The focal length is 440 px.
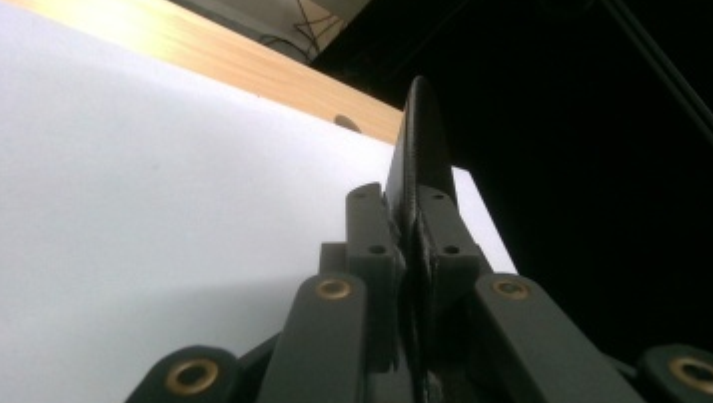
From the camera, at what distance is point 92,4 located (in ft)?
0.989

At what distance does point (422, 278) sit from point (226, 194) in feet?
0.715

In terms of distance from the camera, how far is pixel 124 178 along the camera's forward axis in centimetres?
23.1

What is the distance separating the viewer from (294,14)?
2.059 metres

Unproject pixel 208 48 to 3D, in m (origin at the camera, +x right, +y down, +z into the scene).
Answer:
(-0.129, -0.134, 0.374)

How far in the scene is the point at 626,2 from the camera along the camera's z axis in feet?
4.117

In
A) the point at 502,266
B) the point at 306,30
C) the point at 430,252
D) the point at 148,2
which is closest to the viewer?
the point at 430,252

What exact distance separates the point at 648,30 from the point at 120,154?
1451 millimetres

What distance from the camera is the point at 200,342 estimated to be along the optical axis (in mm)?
225

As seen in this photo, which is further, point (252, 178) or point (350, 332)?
point (252, 178)

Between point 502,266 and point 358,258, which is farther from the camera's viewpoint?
point 502,266

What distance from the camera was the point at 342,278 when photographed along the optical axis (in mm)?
77

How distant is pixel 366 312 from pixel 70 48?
0.863 feet

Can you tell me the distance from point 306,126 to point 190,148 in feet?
0.441

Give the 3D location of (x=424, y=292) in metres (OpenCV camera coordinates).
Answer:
(0.013, 0.018, 0.084)

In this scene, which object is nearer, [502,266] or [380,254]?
[380,254]

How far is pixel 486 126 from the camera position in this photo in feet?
4.721

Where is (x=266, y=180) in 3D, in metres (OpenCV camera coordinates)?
(-0.065, -0.015, 0.316)

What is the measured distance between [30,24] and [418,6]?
130.4 cm

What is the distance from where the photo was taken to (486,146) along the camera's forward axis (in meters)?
1.435

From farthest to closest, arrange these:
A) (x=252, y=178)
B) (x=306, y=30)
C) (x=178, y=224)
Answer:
1. (x=306, y=30)
2. (x=252, y=178)
3. (x=178, y=224)

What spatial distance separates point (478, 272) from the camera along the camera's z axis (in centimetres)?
7.9
